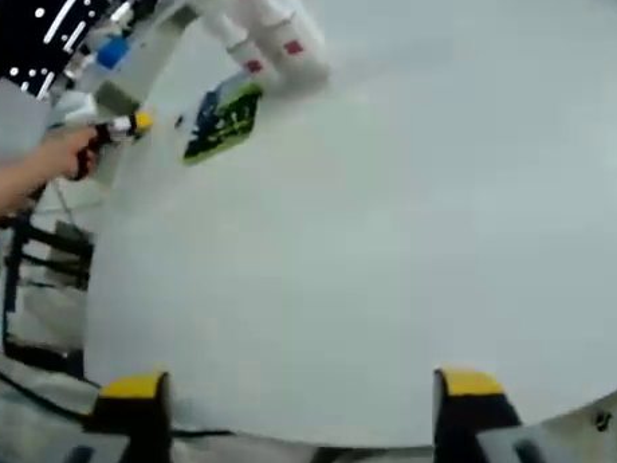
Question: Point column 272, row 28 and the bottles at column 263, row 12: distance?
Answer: 2 cm

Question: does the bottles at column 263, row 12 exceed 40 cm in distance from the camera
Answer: no

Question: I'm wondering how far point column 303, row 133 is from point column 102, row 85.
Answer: 313 cm

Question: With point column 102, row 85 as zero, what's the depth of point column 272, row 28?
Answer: -183 cm

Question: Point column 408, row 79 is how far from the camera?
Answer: 21 cm

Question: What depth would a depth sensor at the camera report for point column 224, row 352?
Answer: 20 cm

